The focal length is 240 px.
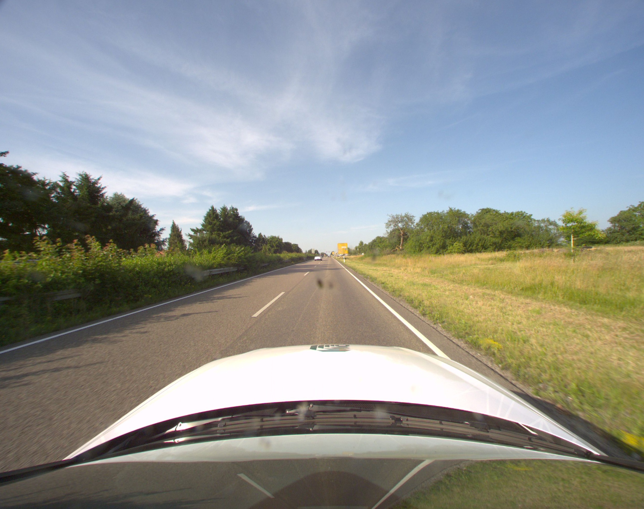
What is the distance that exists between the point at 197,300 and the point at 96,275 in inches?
109

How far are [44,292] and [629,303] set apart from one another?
45.1 ft

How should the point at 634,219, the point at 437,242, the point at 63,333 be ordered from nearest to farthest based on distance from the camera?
the point at 63,333, the point at 437,242, the point at 634,219

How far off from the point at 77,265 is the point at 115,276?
0.92 meters

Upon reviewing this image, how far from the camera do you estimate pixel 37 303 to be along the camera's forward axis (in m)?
5.44

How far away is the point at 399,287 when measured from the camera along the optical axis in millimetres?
10696

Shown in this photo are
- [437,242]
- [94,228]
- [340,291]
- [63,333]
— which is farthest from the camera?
[437,242]

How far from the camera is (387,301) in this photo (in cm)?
776

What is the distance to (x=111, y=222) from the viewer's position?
28.4 m

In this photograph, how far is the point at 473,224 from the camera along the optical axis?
4676cm

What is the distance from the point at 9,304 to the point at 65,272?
1.30 m

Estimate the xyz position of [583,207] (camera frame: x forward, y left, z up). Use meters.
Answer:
(16.20, -17.28, 3.00)

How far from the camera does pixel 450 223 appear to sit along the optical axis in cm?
4028

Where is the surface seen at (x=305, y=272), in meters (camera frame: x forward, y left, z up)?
(20.97, 1.85, -1.66)

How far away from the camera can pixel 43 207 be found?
23.5 metres

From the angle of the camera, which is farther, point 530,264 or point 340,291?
point 530,264

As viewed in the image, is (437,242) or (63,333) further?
(437,242)

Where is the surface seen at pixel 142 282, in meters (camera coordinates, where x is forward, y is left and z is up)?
(8.46, 6.45, -1.02)

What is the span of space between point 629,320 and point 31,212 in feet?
124

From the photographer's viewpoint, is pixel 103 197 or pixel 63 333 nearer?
pixel 63 333

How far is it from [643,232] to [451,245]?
68010 mm

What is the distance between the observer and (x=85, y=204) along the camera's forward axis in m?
27.5

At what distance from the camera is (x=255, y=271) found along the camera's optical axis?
20.0m
